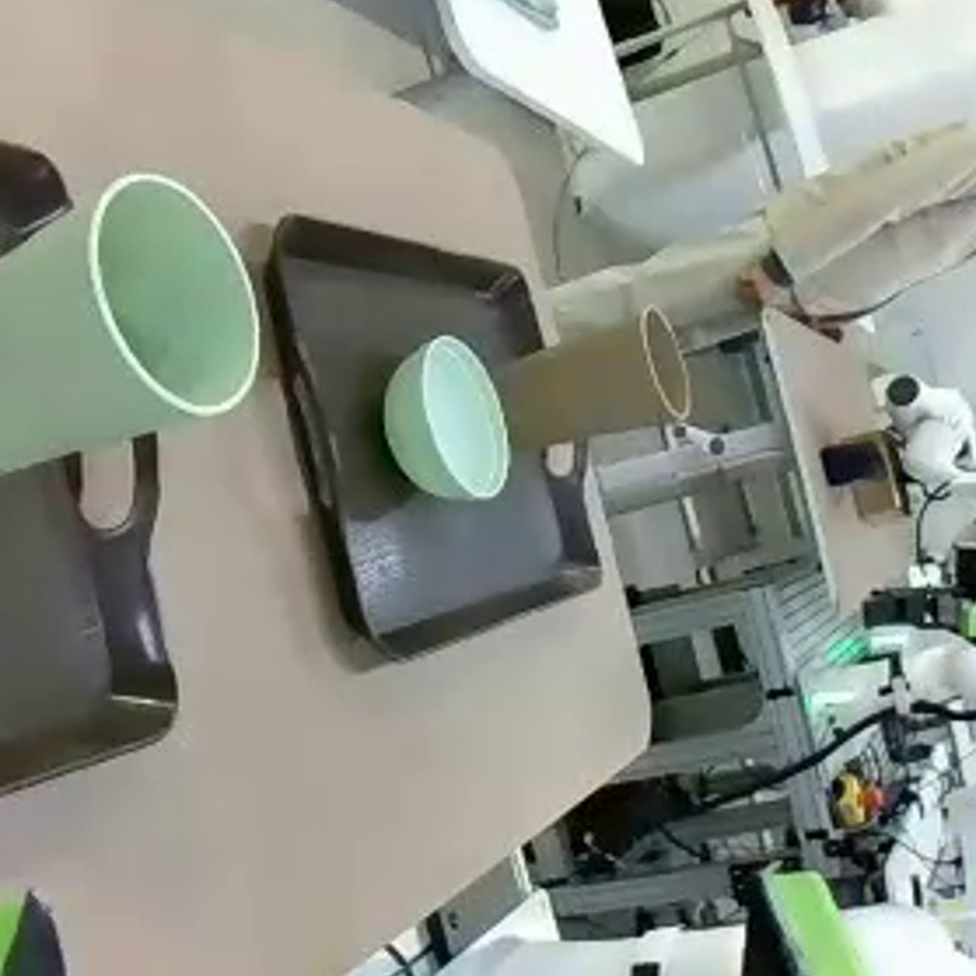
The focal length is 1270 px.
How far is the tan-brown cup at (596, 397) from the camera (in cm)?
92.1
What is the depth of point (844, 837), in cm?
238.5
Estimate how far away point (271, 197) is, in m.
0.809
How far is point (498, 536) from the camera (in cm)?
97.0
